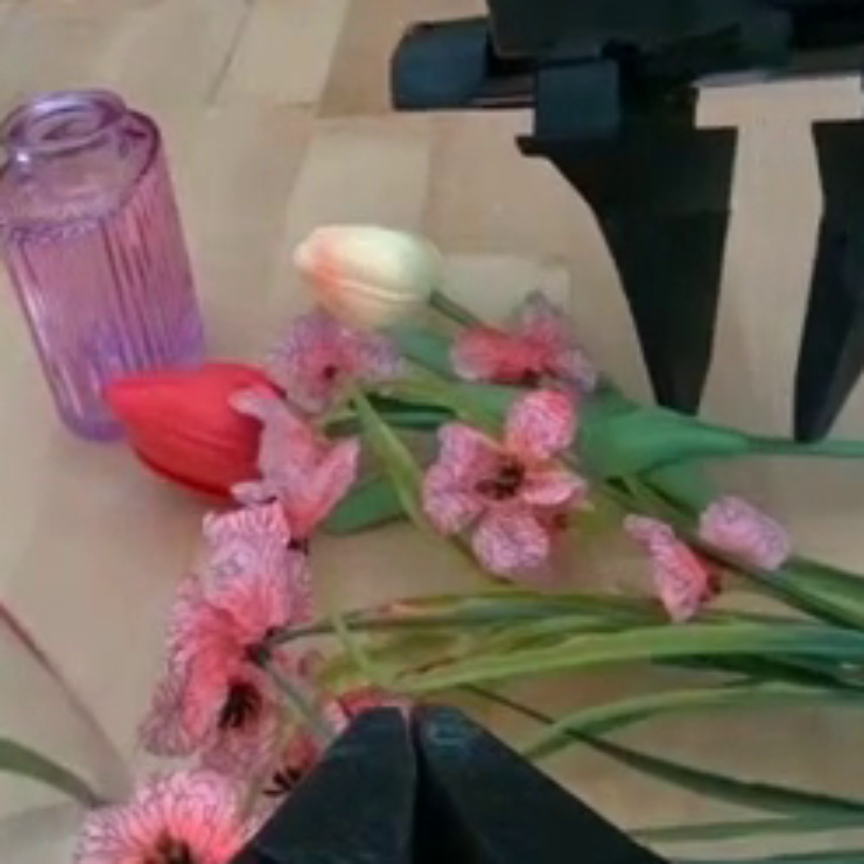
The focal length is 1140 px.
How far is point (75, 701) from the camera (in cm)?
26.1
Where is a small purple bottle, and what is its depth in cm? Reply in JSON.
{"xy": [85, 215], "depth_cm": 28.7}
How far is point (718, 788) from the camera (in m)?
0.22
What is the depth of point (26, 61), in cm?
52.9
